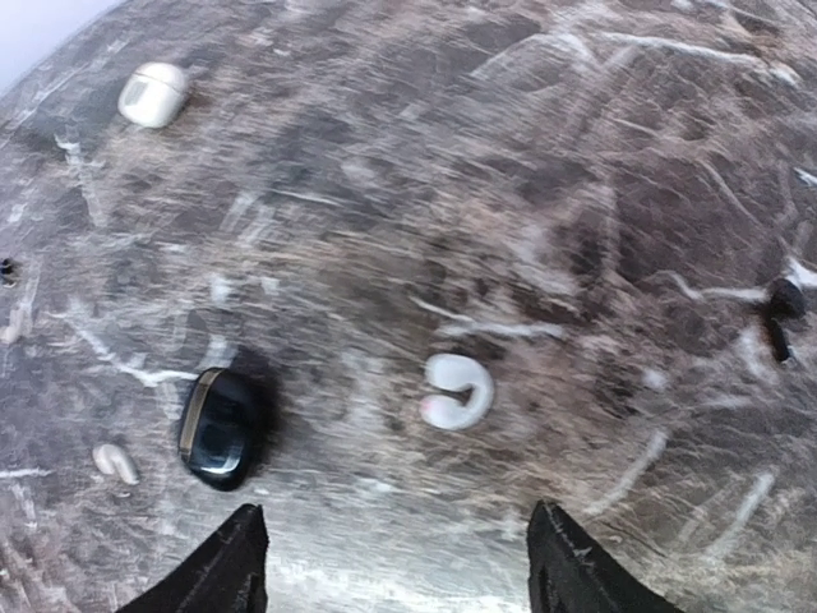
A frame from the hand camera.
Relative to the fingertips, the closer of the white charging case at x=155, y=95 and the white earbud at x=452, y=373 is the white earbud.
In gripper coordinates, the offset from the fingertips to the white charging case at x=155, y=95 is 15.3 cm to the left, 11.1 cm up and 19.8 cm forward.
